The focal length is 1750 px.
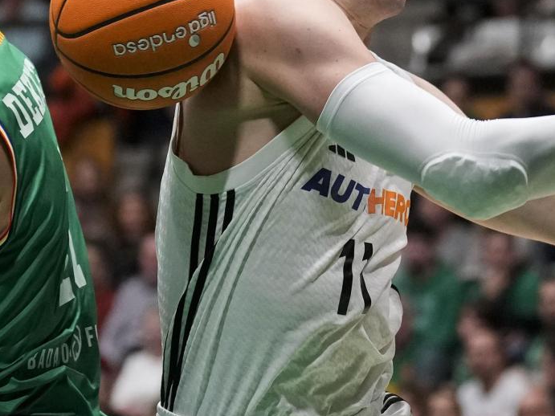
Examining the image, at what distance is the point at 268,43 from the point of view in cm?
411

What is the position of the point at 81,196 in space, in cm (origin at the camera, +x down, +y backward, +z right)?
(-9, -1346, -151)

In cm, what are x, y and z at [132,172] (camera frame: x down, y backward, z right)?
(-29, -1408, -116)

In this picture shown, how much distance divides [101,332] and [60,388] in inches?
332

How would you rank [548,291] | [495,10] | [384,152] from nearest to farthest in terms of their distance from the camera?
[384,152] < [548,291] < [495,10]

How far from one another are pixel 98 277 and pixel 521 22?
12.0ft

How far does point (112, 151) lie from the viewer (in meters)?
14.2

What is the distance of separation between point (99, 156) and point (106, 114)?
1.13 feet

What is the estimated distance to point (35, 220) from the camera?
13.4 ft

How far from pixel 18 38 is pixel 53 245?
10614mm

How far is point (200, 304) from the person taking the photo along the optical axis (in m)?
4.25

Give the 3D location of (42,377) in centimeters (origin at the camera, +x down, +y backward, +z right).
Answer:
(39, -407, -55)

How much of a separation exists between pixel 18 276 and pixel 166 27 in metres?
0.67

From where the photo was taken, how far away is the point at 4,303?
157 inches

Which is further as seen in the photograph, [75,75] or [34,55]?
[34,55]

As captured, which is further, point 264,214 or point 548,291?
point 548,291

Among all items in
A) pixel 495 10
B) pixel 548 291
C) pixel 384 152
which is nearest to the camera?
pixel 384 152

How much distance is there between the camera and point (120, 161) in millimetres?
14205

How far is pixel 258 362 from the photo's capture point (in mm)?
4179

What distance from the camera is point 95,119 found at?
46.7ft

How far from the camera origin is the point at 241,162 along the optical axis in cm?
420

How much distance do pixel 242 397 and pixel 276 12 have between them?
92cm
